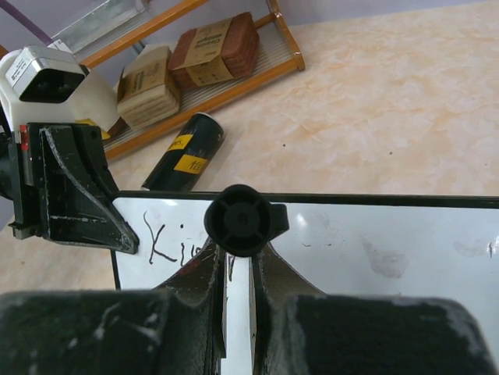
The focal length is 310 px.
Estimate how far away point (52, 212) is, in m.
0.26
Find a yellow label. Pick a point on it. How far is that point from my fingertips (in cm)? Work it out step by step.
Where the fingertips would meet: pixel (241, 231), depth ≈ 14.9 cm
Yellow label: pixel (190, 165), depth ≈ 43.0 cm
Ahead = object depth − fingertip depth = 43.0 − 14.9 = 28.1 cm
Right of the fingertips ≈ -7.9 cm
Down from the fingertips ≈ -5.5 cm
Total distance = √(ahead² + right² + down²) = √(28.1² + (-7.9)² + (-5.5)²) = 29.7 cm
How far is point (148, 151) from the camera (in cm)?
55.4
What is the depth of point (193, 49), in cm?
52.9
